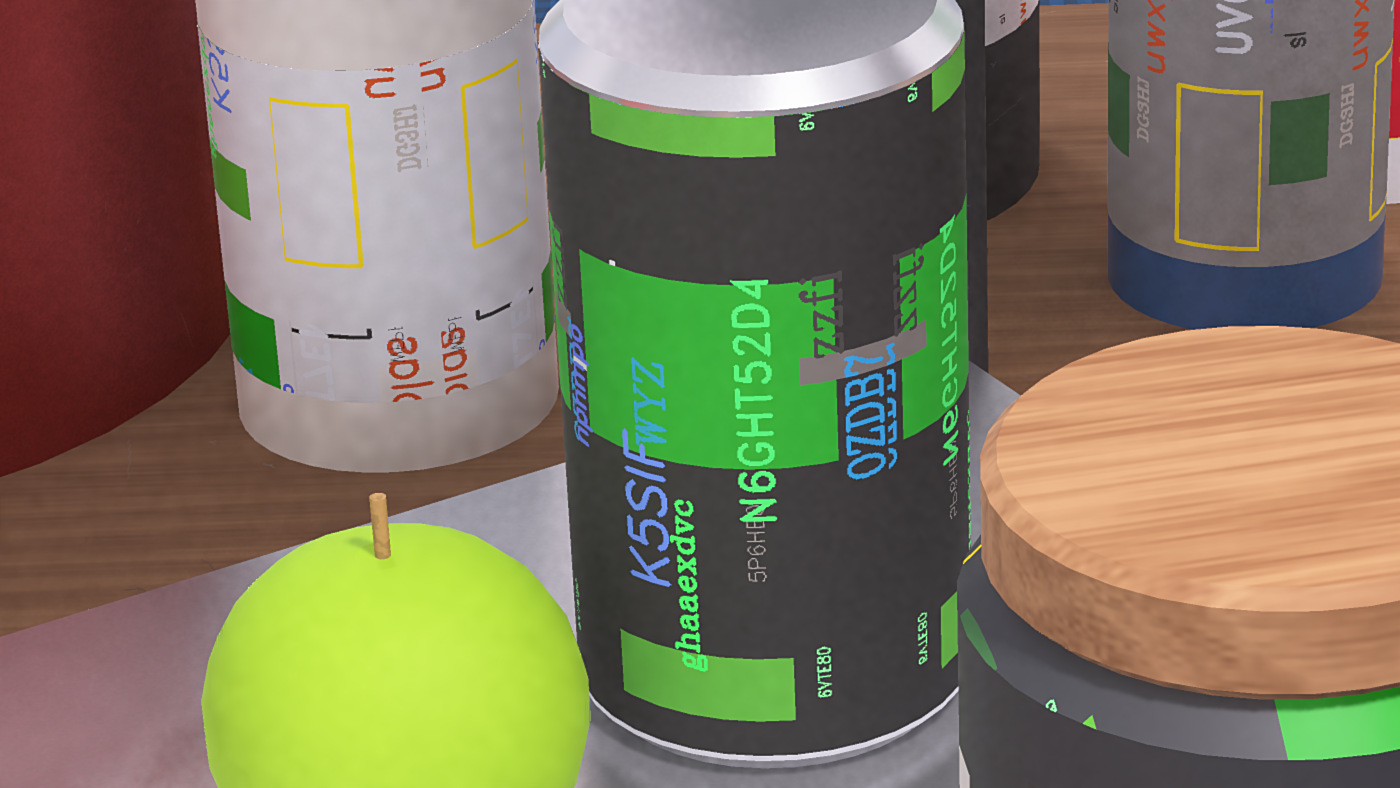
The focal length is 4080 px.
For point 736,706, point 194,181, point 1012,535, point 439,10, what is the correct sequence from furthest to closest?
point 194,181
point 439,10
point 736,706
point 1012,535

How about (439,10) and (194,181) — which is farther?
(194,181)

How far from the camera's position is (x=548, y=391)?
792 mm

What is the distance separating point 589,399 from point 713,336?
3.0 centimetres

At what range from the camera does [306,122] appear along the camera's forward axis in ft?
2.44

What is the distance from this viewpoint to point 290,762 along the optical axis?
60.5 centimetres

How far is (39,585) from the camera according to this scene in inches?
29.22

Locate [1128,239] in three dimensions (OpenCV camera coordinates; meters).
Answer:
(0.086, -0.031, 0.818)

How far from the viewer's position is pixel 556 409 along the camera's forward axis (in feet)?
2.61

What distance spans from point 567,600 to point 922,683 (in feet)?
0.26

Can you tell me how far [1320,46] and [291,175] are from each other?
0.20 m

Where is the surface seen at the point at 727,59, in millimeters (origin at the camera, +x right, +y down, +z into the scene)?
(4, -50, 612)

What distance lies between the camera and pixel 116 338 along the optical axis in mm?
789

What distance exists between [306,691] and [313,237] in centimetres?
16.7

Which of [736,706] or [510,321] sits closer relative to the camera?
[736,706]

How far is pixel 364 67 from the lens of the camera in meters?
0.74

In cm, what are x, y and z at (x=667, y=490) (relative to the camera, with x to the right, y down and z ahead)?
(-0.5, 1.5, 63.8)

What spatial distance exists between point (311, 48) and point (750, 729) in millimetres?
162

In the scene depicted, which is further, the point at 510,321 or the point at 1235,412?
the point at 510,321

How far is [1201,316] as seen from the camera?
0.81 metres

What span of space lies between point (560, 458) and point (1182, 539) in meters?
0.31

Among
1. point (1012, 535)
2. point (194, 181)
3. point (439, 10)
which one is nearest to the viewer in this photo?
point (1012, 535)

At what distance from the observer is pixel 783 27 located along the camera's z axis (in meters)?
0.62
